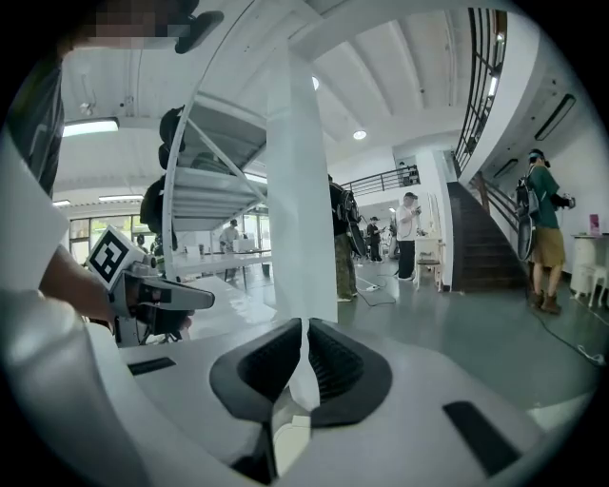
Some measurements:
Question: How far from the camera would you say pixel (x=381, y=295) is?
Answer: 73.2 inches.

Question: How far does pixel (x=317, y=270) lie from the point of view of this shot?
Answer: 25.0 inches.

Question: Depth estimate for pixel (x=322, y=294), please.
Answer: 25.8 inches.

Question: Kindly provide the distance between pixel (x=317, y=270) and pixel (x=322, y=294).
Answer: 4.9 inches.

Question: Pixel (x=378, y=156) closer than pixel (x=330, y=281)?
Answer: No.

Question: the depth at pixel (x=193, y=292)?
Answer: 6.7 inches.

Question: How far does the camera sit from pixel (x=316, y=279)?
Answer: 24.7 inches.

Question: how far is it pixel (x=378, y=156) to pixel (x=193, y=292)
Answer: 307.7 inches.

